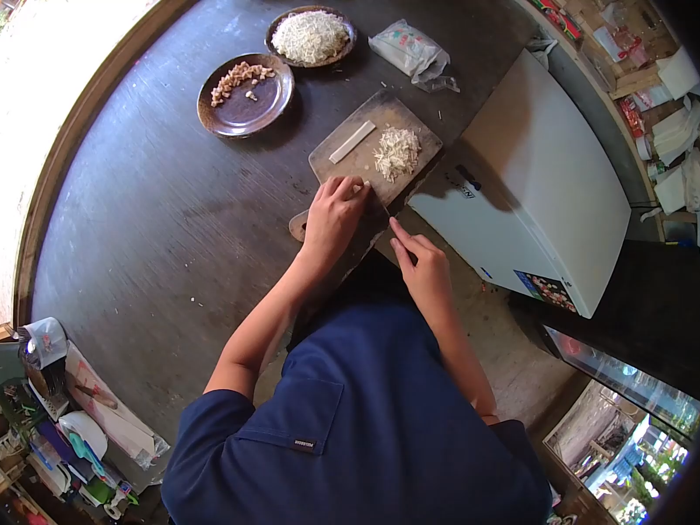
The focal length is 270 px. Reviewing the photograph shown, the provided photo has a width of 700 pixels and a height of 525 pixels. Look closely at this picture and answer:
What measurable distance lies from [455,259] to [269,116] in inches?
53.37

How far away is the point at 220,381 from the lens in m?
0.34

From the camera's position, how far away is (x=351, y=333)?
1.296 feet

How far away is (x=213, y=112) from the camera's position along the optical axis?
16.27 inches

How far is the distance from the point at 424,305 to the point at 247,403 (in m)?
0.30

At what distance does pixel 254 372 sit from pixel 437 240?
4.334 ft

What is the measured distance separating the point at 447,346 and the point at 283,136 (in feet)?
1.50

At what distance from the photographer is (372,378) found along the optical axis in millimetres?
297

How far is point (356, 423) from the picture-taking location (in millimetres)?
232

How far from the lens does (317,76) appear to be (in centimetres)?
43.4

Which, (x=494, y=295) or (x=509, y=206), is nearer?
(x=509, y=206)

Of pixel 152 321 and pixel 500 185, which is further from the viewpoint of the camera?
pixel 500 185

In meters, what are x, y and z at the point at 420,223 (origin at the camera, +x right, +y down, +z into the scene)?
(0.408, -0.221, 1.504)

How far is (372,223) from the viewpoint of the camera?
19.02 inches

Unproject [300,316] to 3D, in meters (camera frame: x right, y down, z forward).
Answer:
(-0.091, 0.101, 0.488)

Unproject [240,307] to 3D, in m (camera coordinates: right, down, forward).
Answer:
(-0.207, 0.088, 0.480)

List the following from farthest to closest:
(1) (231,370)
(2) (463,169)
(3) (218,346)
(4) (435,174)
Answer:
1. (4) (435,174)
2. (2) (463,169)
3. (3) (218,346)
4. (1) (231,370)

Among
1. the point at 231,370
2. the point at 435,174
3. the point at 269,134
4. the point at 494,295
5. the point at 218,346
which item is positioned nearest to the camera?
the point at 231,370

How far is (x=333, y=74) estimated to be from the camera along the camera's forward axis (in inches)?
17.21

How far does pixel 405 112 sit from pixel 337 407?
489 millimetres

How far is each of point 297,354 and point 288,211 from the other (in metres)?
0.25

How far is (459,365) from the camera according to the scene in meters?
0.38

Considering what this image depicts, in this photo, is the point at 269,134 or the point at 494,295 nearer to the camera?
the point at 269,134
